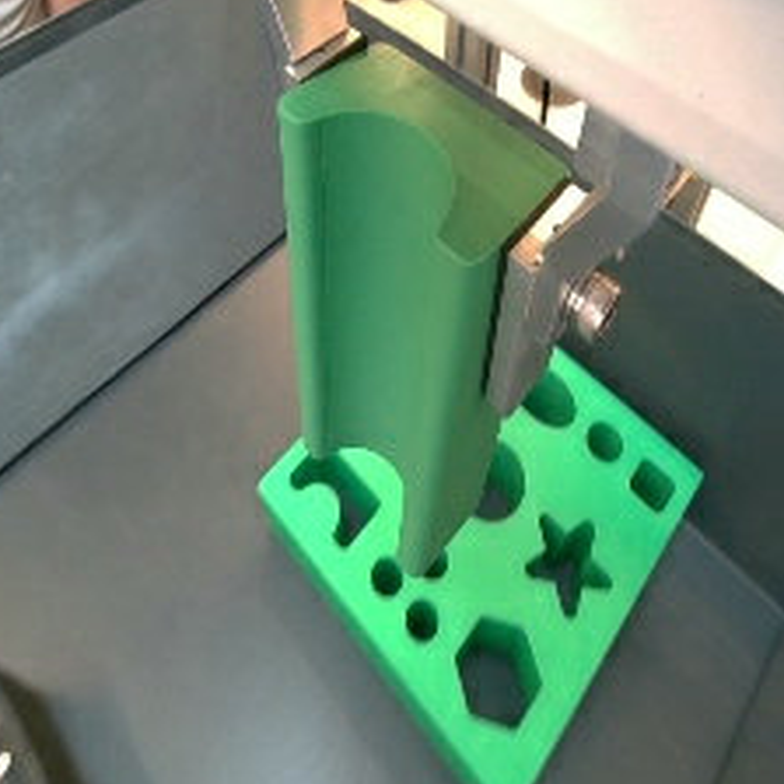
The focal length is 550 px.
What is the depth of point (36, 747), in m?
0.328
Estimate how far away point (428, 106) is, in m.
0.127
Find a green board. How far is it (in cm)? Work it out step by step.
Pixel: (495, 652)
Edges: (372, 655), (662, 440)
Size in the image = sqrt((662 - 372)^2 + (655 - 440)^2) = 361 px
Physical size: about 24.4 cm
Distance = focal length * physical size / size in the image = 550 * 24.4 / 361 = 37.2 cm
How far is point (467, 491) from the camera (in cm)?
16.5
